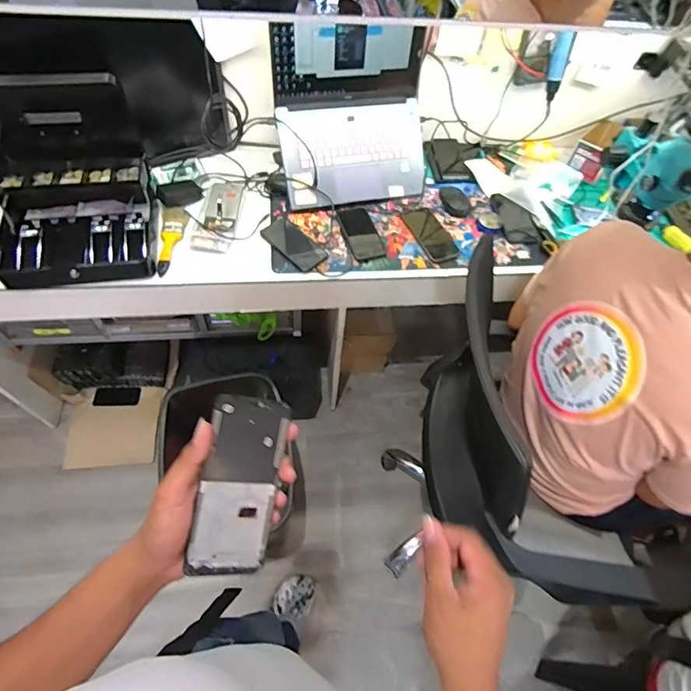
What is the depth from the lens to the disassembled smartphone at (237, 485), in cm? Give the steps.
Edges: (255, 398), (221, 574)
Physical size across the line of sight ≈ 16.5 cm
Size in the image = sqrt((255 - 221)^2 + (574 - 398)^2) = 179 px
Focal length ≈ 440 px
Distance = focal length * physical size / size in the image = 440 * 16.5 / 179 = 40.6 cm
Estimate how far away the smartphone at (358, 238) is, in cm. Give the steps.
Edges: (345, 208), (372, 260)
Physical size across the line of sight ≈ 14.6 cm
Size in the image = sqrt((372 - 345)^2 + (260 - 208)^2) = 59 px
Distance = focal length * physical size / size in the image = 440 * 14.6 / 59 = 108.9 cm
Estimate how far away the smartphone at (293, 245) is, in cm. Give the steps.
Edges: (269, 223), (318, 266)
Physical size across the line of sight ≈ 15.4 cm
Size in the image = sqrt((318 - 269)^2 + (266 - 223)^2) = 65 px
Distance = focal length * physical size / size in the image = 440 * 15.4 / 65 = 104.2 cm
